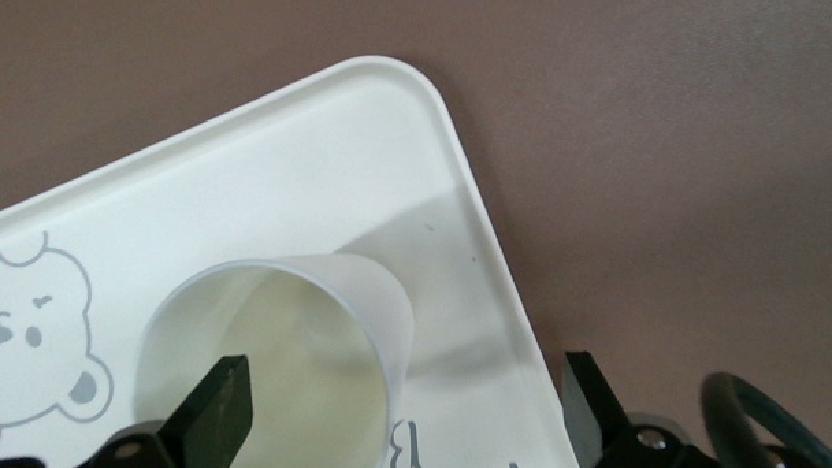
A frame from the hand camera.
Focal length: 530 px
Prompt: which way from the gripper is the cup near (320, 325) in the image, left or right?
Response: left

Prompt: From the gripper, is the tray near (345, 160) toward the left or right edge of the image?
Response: left

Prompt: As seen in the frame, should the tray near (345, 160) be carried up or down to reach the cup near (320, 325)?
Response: down

